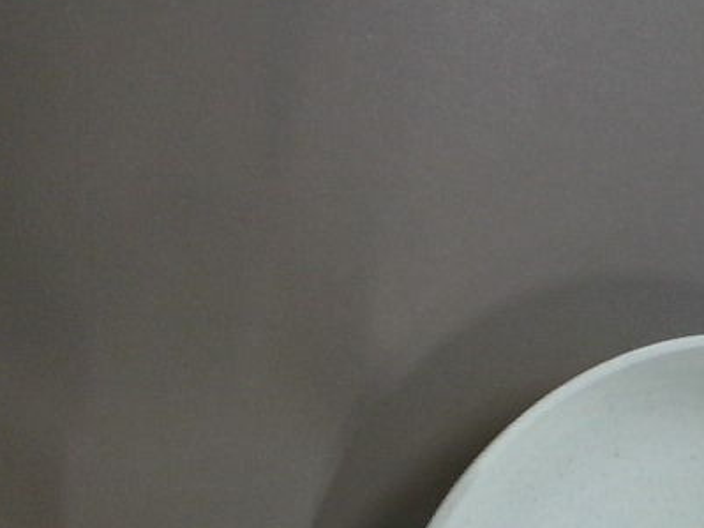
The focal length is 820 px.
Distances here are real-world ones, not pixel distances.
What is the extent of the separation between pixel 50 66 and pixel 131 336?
0.219 feet

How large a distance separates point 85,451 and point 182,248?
0.054m

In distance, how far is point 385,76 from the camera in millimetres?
220

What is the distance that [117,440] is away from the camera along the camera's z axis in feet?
0.652

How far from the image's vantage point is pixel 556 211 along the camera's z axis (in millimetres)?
231

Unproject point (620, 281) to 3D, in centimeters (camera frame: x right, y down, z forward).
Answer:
(7.7, 0.5, 23.5)

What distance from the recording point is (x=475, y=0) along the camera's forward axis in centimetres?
22.7

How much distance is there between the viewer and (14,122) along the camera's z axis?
7.73 inches

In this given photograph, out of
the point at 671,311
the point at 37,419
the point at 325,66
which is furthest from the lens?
the point at 671,311

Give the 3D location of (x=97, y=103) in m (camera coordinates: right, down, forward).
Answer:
(-0.061, -0.039, 0.201)

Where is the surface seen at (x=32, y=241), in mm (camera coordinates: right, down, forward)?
(-75, -5, 196)

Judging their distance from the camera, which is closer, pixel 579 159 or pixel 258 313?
pixel 258 313

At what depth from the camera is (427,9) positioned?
0.223m

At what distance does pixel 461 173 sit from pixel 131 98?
0.087m

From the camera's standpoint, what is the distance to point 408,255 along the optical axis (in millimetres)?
219

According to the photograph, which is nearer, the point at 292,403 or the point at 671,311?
the point at 292,403

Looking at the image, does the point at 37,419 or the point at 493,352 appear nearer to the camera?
the point at 37,419

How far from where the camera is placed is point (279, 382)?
0.209 metres

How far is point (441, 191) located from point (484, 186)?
0.49 inches

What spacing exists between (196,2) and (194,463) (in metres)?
0.114

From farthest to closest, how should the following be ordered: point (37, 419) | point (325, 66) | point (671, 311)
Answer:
point (671, 311)
point (325, 66)
point (37, 419)

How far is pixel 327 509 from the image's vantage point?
0.691 ft

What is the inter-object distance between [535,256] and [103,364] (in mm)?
118
